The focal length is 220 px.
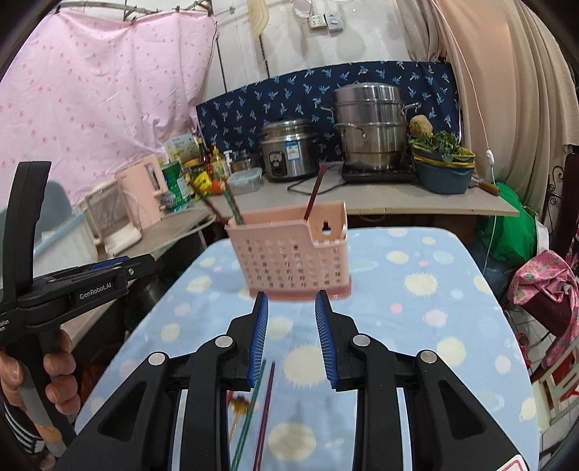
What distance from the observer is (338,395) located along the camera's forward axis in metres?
0.216

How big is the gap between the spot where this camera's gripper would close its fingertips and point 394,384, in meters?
0.082

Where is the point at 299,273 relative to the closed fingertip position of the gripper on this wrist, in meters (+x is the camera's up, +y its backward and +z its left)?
(-0.010, -0.221, -0.011)

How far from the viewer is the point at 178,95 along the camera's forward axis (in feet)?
2.941

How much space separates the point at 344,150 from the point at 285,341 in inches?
27.94

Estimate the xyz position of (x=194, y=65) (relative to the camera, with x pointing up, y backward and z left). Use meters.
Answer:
(1.025, -0.897, 0.556)

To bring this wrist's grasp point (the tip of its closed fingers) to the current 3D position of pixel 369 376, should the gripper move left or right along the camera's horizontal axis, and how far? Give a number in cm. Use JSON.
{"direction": "right", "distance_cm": 2.3}

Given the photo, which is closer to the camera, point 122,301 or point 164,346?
point 164,346

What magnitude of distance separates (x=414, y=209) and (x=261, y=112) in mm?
930

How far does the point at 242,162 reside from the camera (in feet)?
3.481

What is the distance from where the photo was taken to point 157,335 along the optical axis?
1.127 ft

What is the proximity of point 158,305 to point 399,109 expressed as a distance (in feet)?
3.003

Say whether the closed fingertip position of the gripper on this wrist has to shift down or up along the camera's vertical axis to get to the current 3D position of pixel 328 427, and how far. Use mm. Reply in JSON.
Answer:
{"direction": "down", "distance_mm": 166}

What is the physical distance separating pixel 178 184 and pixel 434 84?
1242 mm

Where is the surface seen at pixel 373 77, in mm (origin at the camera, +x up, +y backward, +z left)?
(795, -804, -395)

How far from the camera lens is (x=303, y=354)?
280 millimetres

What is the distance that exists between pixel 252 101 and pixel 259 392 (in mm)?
1238

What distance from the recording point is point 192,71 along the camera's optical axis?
911mm

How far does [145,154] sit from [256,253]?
89.7 centimetres

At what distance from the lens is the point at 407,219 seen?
0.589 meters

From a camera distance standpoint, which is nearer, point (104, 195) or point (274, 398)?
point (274, 398)

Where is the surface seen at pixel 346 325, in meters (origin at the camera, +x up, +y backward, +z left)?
(-0.035, -0.090, -0.024)

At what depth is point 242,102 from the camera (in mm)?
1031

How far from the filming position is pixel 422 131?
691 mm

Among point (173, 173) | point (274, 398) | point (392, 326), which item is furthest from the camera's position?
point (173, 173)

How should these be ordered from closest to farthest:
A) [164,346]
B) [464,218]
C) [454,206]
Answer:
[164,346]
[454,206]
[464,218]
